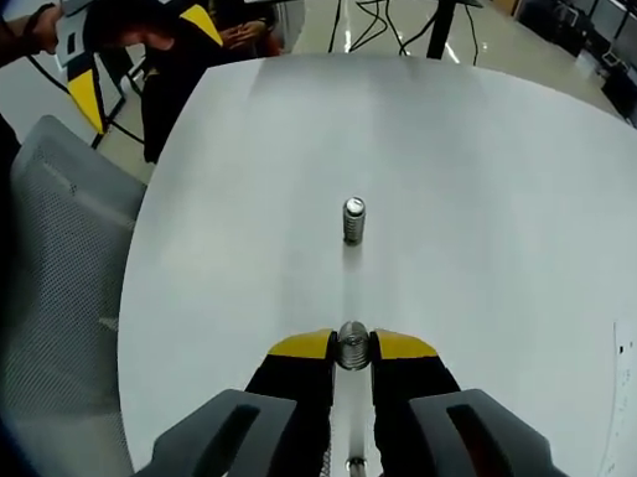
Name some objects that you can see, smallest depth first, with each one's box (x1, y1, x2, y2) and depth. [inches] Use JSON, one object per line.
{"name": "silver metal cylinder", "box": [337, 321, 369, 370], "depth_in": 4.3}
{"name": "silver metal cylinder", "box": [343, 197, 366, 245], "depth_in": 6.8}

